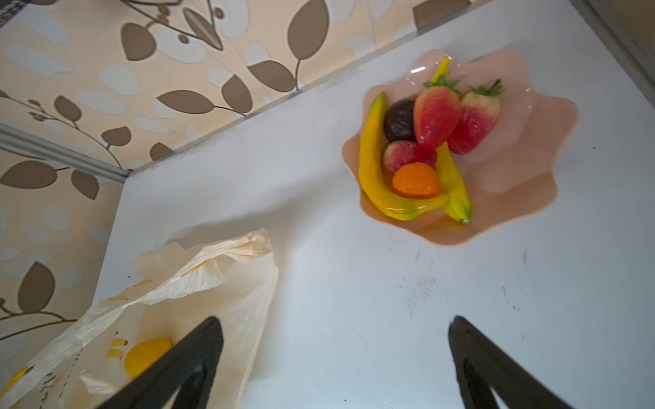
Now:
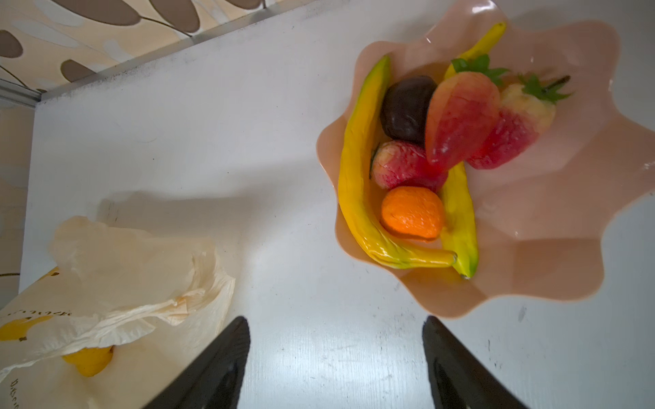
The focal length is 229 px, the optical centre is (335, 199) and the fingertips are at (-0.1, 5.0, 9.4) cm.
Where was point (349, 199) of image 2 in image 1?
[368, 177]
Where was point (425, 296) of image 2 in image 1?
[435, 237]
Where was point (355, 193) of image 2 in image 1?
[372, 173]
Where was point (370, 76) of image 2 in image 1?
[374, 105]
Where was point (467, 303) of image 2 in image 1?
[468, 236]
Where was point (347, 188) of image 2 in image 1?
[365, 172]
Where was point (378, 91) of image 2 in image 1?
[379, 113]
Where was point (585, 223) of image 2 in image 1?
[540, 164]
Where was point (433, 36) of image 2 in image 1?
[411, 77]
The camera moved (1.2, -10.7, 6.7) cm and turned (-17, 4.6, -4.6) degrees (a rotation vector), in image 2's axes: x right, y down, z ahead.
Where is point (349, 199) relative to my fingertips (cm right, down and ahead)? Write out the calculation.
Match in image 1: (368, 177)
Lens distortion: small
Without the rotation = (368, 177) rotated by (17, -4.6, 4.6) degrees = (356, 107)
Disparity in y = 107 − 199 = -92 px
Pixels from centre = 107 − 199 = -92 px
Depth = (focal length × move down − pixels from centre × move ahead) / disparity = (229 × (-10.7) − (-92) × 6.7) / (-92) = (-2450.3 − (-616.4)) / (-92) = -1833.9 / (-92) = 19.9 cm
Right of the camera = (x − centre x) × depth / focal length = (349 − 335) × 19.9 / 229 = 1.2 cm
Down from the camera = (y − centre y) × depth / focal length = (199 − 199) × 19.9 / 229 = 0.0 cm
Offset = (right, down, depth) − fingertips = (1.2, 0.0, 19.9) − (-0.1, 5.0, 9.4) = (1.3, -5.0, 10.5) cm
Between the fingers? no
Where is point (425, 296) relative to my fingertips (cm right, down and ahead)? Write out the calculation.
Match in image 1: (435, 237)
Lens distortion: small
Without the rotation = (435, 237) rotated by (17, -4.6, 4.6) degrees = (412, 175)
Disparity in y = 175 − 296 = -121 px
Pixels from centre = 175 − 199 = -24 px
Depth = (focal length × move down − pixels from centre × move ahead) / disparity = (229 × (-10.7) − (-24) × 6.7) / (-121) = (-2450.3 − (-160.8)) / (-121) = -2289.5 / (-121) = 18.9 cm
Right of the camera ≈ 7.4 cm
Down from the camera ≈ 7.5 cm
Offset = (right, down, depth) − fingertips = (7.4, 7.5, 18.9) − (-0.1, 5.0, 9.4) = (7.5, 2.5, 9.5) cm
Between the fingers? no
